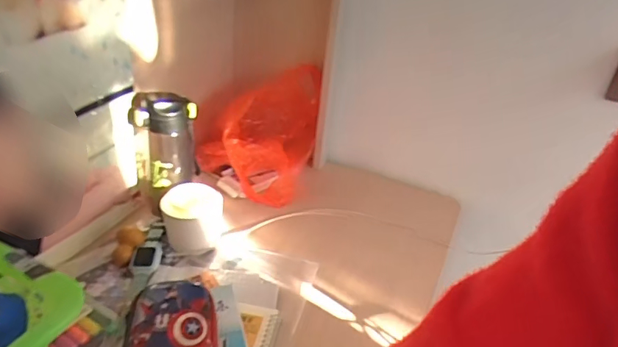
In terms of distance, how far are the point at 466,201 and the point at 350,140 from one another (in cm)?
26.6

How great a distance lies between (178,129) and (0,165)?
0.840 feet

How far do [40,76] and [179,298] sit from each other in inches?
12.95

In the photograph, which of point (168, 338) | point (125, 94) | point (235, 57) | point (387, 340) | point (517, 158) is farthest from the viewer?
point (235, 57)

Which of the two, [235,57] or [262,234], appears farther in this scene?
[235,57]

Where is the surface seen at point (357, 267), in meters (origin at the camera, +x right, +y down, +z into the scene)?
(0.081, 0.155, 0.796)

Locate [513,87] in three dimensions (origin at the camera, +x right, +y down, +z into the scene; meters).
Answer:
(0.310, -0.130, 0.731)

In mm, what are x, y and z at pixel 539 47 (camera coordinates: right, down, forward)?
(311, -170, 652)

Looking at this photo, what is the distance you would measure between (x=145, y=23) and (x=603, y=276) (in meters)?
0.783

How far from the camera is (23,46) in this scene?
22.57 inches

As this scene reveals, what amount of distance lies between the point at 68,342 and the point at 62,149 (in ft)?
0.788

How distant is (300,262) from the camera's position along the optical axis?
77.4cm

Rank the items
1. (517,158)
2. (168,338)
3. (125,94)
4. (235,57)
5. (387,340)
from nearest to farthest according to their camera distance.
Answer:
(168,338) → (387,340) → (125,94) → (517,158) → (235,57)

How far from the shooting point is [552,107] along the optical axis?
815 mm

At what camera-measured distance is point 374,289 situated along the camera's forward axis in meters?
0.757

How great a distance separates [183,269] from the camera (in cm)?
74.3

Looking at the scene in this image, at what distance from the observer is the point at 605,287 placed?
0.179 m

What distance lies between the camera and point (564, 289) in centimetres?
19.6

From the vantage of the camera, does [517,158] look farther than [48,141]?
Yes

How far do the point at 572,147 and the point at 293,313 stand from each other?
0.634 meters

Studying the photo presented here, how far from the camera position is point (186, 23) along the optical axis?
1.041 metres

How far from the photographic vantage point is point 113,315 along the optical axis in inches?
24.99

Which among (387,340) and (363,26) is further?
(387,340)
